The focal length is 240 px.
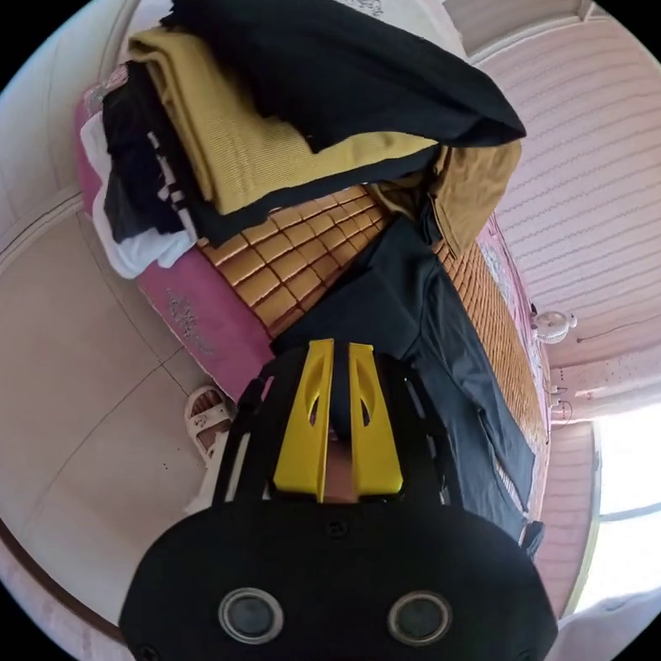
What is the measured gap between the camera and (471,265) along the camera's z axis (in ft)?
2.03

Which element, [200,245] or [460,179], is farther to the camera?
[460,179]

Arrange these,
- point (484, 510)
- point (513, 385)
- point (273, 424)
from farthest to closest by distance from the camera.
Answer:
point (513, 385), point (484, 510), point (273, 424)

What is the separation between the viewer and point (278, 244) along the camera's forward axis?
0.764 feet

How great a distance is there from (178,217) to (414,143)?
0.22m

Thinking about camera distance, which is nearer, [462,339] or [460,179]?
[460,179]

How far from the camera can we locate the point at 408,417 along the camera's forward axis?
0.255 feet

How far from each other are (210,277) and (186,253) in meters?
0.04

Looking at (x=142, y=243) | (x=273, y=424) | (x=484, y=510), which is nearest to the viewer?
(x=273, y=424)

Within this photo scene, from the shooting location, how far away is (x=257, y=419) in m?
0.08

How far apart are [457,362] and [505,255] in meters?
1.35

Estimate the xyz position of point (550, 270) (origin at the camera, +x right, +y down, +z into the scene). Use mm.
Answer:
(1820, -529, 1414)

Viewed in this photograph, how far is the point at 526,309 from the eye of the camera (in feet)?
3.87

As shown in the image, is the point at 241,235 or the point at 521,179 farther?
the point at 521,179

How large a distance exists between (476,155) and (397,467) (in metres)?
0.47

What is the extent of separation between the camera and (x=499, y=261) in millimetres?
1028

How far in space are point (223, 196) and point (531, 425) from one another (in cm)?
122.9

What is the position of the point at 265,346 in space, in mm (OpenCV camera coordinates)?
(-60, 15, 214)

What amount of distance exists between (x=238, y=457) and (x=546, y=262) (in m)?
2.33

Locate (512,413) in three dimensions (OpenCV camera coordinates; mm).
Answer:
(568, 256, 578)

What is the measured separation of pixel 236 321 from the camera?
20.7 cm

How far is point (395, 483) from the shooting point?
5.8 centimetres

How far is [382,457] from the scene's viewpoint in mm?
65
